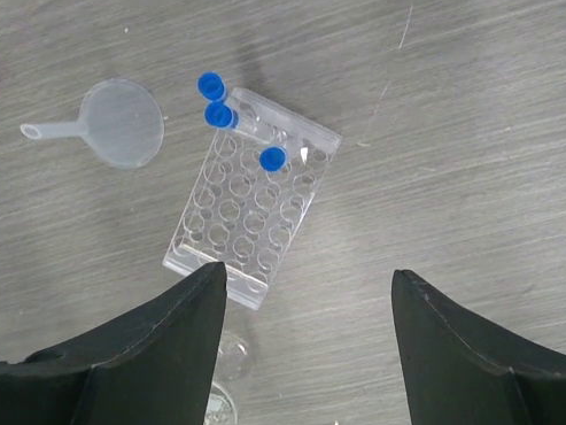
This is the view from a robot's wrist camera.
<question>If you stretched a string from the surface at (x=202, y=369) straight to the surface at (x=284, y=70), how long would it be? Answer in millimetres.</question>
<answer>236 millimetres</answer>
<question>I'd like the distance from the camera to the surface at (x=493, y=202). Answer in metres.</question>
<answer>0.309 metres</answer>
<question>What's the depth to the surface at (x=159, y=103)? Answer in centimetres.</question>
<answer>33.1 centimetres</answer>
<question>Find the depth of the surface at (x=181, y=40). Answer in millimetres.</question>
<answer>318 millimetres</answer>
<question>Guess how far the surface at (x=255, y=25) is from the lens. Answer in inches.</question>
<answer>12.1 inches</answer>
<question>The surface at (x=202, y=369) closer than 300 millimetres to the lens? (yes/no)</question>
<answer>yes</answer>
